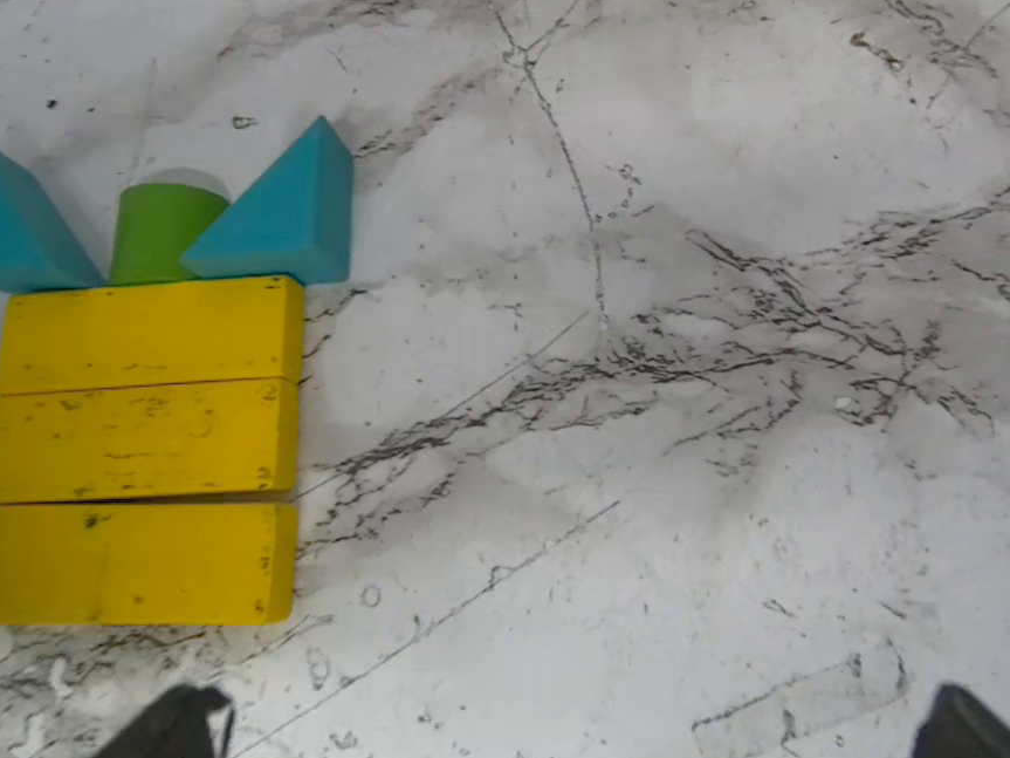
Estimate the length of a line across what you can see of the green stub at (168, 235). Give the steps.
Real size: about 3.1 cm
Opposite edges: (163, 282), (176, 181)
Size in the image = sqrt((176 - 163)^2 + (282 - 181)^2) = 102 px
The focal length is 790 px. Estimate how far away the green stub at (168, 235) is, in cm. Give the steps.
Depth = focal length * real size / size in the image = 790 * 3.1 / 102 = 24.0 cm
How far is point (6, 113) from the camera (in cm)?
28.9
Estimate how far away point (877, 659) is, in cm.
21.1
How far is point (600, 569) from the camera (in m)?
0.224
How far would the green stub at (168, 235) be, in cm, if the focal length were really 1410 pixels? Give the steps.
Depth = focal length * real size / size in the image = 1410 * 3.1 / 102 = 42.9 cm
